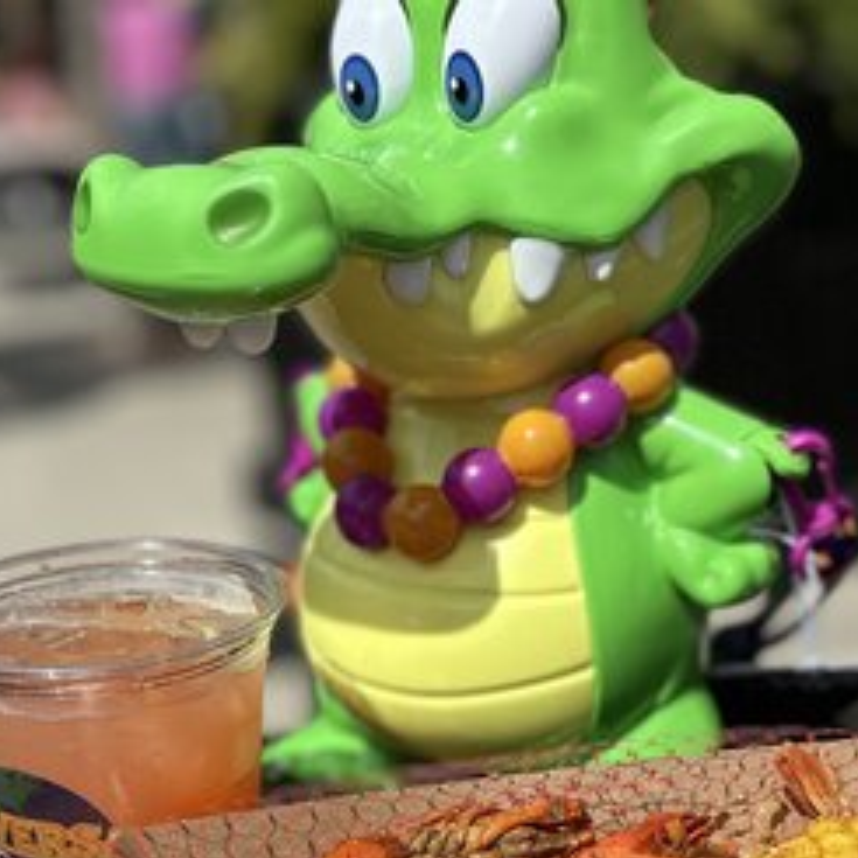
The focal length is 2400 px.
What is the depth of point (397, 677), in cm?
65.2
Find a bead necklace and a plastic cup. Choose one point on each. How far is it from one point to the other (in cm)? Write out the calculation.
Bead necklace: pixel (488, 467), depth: about 63.4 cm
Plastic cup: pixel (96, 712), depth: about 58.6 cm
Difference across the image: about 11.5 cm
Depth difference = 63.4 - 58.6 = 4.8 cm
Total distance = sqrt(difference across the image^2 + depth difference^2) = sqrt(11.5^2 + 4.8^2) = 12.5 cm
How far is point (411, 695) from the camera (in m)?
0.65
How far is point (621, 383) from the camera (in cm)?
64.1
